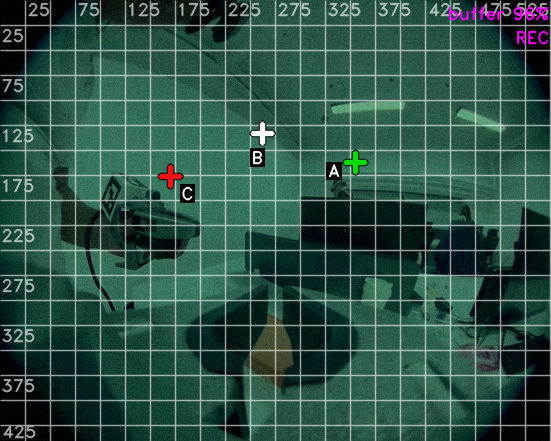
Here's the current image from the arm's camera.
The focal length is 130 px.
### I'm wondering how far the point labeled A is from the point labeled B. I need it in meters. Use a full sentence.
The distance separating the point labeled B and the point labeled A is roughly 2.3m.

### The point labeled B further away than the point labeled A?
No

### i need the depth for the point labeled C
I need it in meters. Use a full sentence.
Seen from the camera, the point labeled C lies at a depth of 1.0m.

